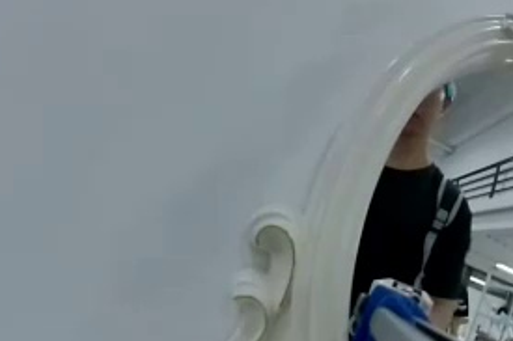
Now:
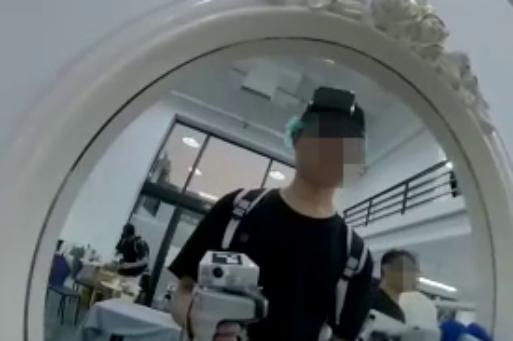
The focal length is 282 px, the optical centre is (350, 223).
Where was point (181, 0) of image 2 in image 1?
[453, 28]
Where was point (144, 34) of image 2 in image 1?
[440, 54]
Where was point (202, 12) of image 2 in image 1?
[471, 41]
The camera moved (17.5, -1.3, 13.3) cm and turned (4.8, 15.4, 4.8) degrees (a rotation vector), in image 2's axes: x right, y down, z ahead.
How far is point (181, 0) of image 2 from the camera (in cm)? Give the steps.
Same point in image 1: (453, 28)
Lens distortion: too large to triangulate
Depth: about 19.5 cm
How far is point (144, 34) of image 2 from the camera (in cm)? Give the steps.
Same point in image 1: (440, 54)
Lens distortion: too large to triangulate
Depth: about 17.6 cm
